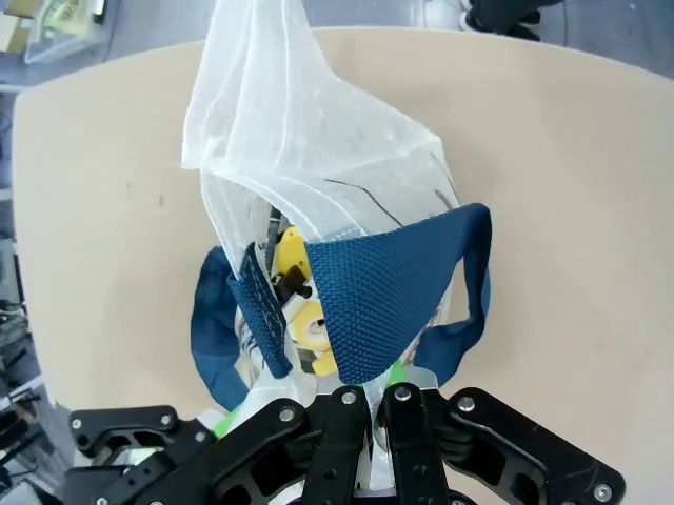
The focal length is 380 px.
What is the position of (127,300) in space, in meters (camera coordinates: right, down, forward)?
(-0.284, 0.052, 0.485)

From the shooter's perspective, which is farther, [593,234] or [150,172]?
[150,172]

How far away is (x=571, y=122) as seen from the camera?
1.009ft

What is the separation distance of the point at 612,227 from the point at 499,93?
177 millimetres

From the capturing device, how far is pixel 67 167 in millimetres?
480

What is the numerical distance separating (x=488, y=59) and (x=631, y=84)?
16.4cm

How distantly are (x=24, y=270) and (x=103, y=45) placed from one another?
4.323ft

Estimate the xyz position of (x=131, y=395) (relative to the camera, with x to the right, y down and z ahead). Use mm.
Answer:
(-312, 206, 519)

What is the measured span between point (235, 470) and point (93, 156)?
0.537m

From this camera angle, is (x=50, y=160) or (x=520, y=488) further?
(x=50, y=160)

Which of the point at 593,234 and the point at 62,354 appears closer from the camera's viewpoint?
the point at 593,234

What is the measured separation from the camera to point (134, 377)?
0.509m

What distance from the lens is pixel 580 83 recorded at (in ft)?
0.971

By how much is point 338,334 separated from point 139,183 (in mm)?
434

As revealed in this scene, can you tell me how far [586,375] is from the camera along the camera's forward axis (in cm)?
34.4

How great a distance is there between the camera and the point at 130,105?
43.3 cm

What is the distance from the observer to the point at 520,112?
320 millimetres

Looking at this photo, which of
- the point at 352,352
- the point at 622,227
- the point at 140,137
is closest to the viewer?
the point at 352,352

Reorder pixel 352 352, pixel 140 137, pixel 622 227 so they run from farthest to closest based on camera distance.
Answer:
1. pixel 140 137
2. pixel 622 227
3. pixel 352 352

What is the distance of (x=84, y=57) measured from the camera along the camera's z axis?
1338 millimetres

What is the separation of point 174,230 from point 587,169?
0.466 metres

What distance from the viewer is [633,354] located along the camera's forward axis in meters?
0.326

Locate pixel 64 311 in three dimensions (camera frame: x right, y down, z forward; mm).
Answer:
(-447, 82, 533)
